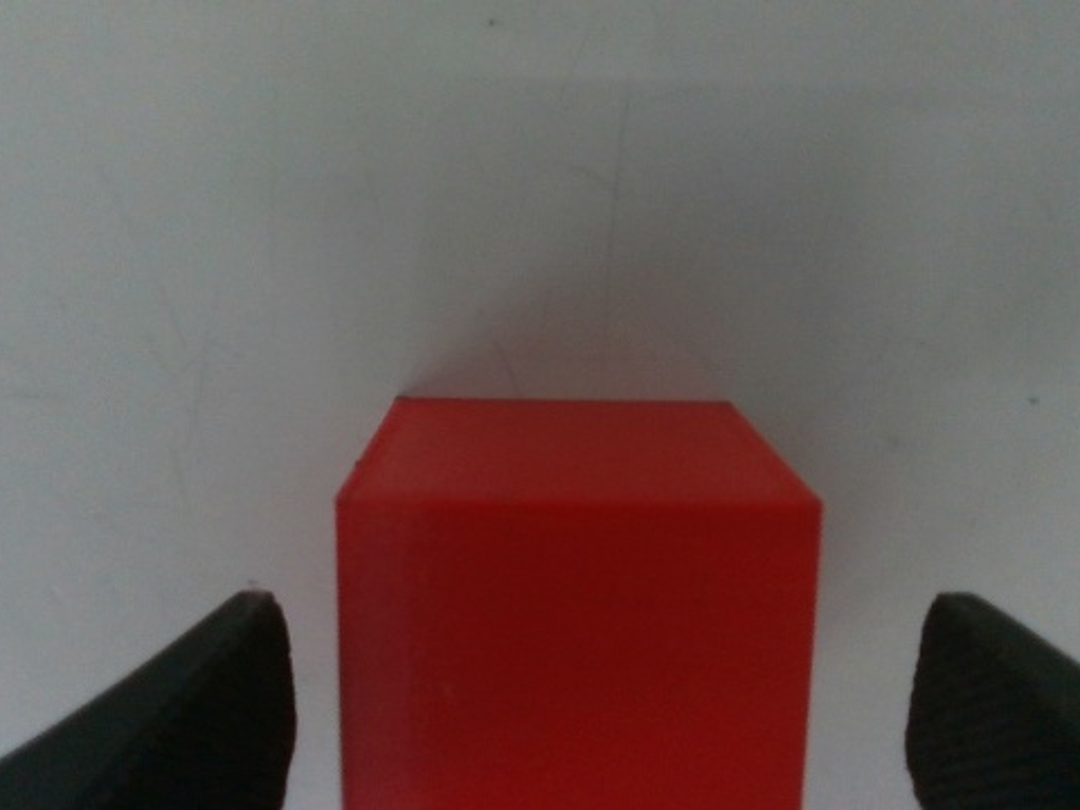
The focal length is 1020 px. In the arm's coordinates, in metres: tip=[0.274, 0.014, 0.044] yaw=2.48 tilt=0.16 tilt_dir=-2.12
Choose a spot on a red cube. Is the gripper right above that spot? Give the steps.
Red cube: at (579, 536)
Where the gripper would land: (603, 674)
Gap right in the picture: about -0.003 m
Gap up in the picture: about 0.019 m
Picture right, in the arm's axes = (cos(yaw), sin(yaw)) = (cos(2.48), sin(2.48)) = (-0.789, 0.614)
Picture up, in the arm's axes = (-sin(yaw), cos(yaw)) = (-0.614, -0.789)
Move = gap right * picture right + gap up * picture up = -0.003 * (-0.789, 0.614) + 0.019 * (-0.614, -0.789) = (-0.009, -0.017) m
Target = tip + move = (0.274, 0.014) + (-0.009, -0.017) = (0.265, -0.003) m
Distance to move = sqrt((-0.009)^2 + (-0.017)^2) = 0.019 m
Lined up (within 0.02 m)? 0.019 < 0.02, so yes
